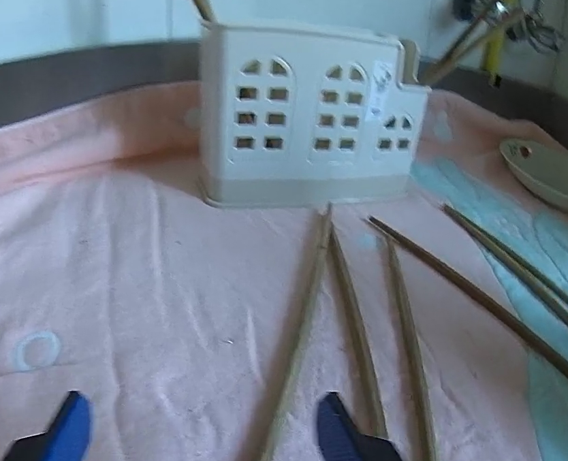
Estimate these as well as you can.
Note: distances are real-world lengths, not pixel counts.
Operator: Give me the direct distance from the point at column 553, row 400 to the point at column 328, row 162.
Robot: 239 mm
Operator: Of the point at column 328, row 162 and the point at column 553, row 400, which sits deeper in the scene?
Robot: the point at column 328, row 162
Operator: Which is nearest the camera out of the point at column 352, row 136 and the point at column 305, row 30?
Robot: the point at column 305, row 30
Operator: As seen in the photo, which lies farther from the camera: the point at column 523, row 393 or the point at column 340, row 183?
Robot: the point at column 340, row 183
